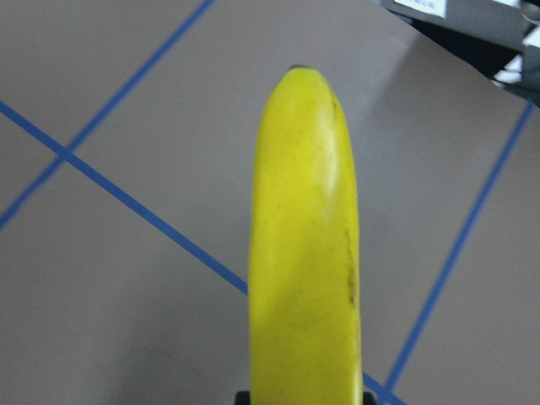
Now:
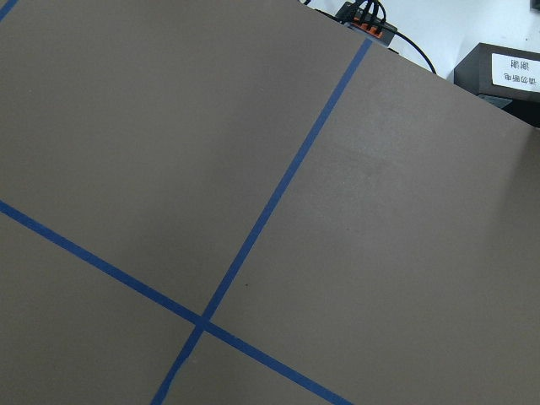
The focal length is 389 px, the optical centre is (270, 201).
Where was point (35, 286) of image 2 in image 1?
out of view
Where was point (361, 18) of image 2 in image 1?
out of view
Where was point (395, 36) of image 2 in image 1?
out of view
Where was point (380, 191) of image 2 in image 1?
hidden
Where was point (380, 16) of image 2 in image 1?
out of view
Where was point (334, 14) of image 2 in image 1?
out of view
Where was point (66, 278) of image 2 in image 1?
out of view
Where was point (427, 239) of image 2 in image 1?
hidden
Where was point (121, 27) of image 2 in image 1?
out of view
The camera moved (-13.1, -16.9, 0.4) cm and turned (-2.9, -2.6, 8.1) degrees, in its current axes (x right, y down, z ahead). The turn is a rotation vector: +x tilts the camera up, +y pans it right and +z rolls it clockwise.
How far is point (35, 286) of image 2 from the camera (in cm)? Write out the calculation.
In image 1: out of view, so can't triangulate
Depth by eye ≈ 40.4 cm
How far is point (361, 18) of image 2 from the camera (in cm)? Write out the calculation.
In image 1: out of view, so can't triangulate
Depth by eye ≈ 56.3 cm
